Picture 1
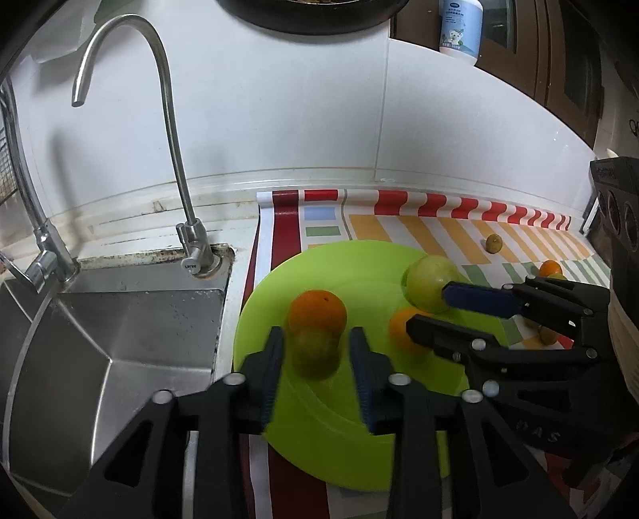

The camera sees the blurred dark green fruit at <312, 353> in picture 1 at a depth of 14.8 cm.
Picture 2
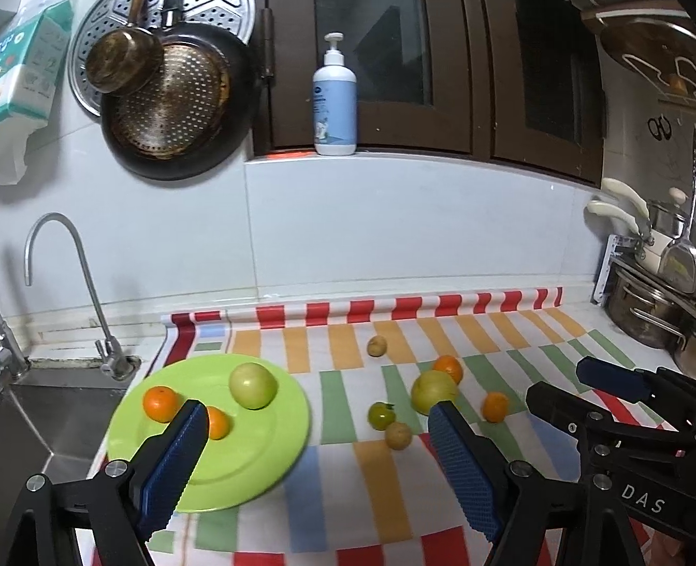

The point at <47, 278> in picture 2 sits 37.7 cm from the camera.
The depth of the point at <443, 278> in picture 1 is 17.6 cm.
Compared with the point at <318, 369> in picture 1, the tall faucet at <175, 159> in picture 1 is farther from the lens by 2.5 cm.
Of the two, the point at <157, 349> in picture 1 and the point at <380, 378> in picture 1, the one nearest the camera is the point at <380, 378> in picture 1.
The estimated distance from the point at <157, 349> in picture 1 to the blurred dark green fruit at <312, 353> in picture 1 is 15.6 cm.
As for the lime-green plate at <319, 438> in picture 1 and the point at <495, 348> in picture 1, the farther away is the lime-green plate at <319, 438> in picture 1.
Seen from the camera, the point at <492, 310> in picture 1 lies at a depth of 12.5 cm.
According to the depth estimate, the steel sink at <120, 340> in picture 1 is 19.0 cm from the camera.
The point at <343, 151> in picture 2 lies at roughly 42.2 cm from the camera.
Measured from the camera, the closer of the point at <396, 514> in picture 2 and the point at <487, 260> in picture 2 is the point at <396, 514> in picture 2.
